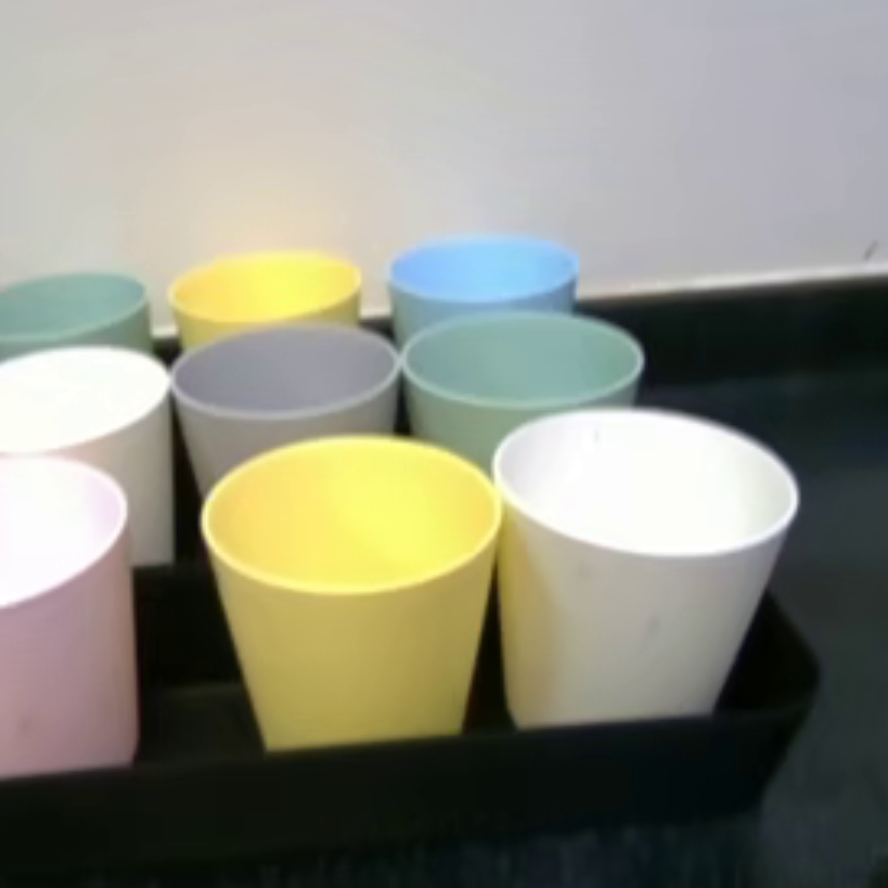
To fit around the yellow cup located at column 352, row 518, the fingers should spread 7.2 cm.
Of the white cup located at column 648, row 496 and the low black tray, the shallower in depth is the low black tray.
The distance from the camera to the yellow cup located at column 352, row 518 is 33.7 cm.
